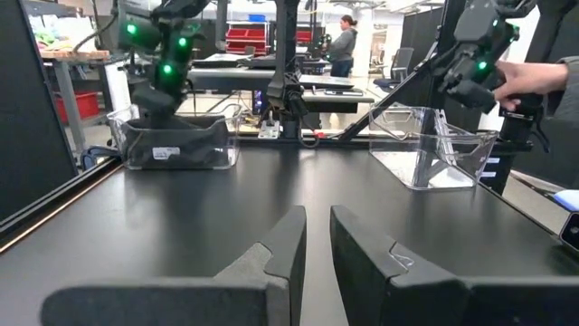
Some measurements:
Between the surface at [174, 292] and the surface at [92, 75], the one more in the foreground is the surface at [174, 292].
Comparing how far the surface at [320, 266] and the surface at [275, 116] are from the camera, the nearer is the surface at [320, 266].
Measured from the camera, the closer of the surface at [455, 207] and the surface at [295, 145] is the surface at [455, 207].
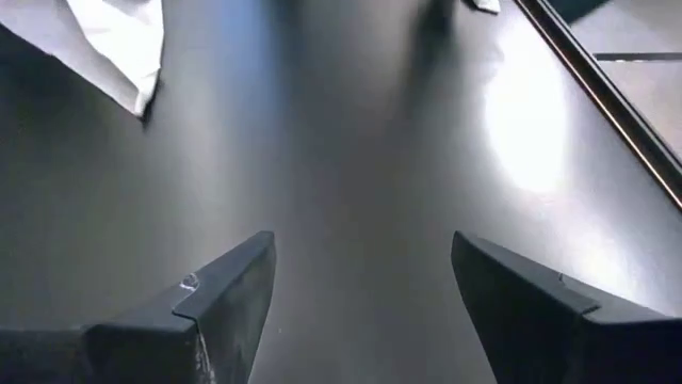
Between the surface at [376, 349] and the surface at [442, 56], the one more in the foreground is the surface at [376, 349].
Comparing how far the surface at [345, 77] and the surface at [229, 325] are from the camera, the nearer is the surface at [229, 325].
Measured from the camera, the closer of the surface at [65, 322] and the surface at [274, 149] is the surface at [65, 322].
